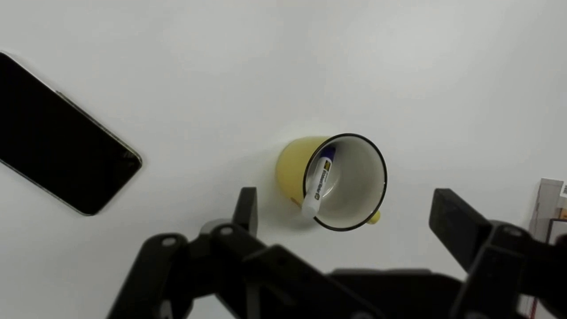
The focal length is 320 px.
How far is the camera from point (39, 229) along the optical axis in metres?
0.29

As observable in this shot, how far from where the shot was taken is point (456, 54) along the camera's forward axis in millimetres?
464

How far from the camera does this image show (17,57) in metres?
0.27

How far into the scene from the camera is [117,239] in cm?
31.8

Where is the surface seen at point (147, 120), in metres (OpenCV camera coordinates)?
(-0.135, -0.040, 0.318)

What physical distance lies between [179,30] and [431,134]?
355 mm

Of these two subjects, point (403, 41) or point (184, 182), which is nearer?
point (184, 182)

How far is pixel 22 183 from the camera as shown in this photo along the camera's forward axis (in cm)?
28.4

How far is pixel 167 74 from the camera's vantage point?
32.0cm

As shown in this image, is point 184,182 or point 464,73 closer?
point 184,182

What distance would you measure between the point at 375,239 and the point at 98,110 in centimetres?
36.2

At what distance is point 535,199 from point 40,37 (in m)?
0.73

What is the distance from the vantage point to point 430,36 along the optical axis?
0.44m

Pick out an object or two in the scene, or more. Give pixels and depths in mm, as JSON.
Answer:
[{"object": "yellow cup", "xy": [294, 166], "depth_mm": 322}, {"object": "black phone", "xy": [57, 137], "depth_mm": 284}, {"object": "white marker", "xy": [319, 184], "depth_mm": 298}]

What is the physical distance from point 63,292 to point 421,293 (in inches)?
13.35

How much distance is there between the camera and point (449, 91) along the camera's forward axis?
46.7 centimetres

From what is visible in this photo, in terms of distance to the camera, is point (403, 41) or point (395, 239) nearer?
point (403, 41)

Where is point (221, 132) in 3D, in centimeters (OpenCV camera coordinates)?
(-6.9, -3.1, 34.6)
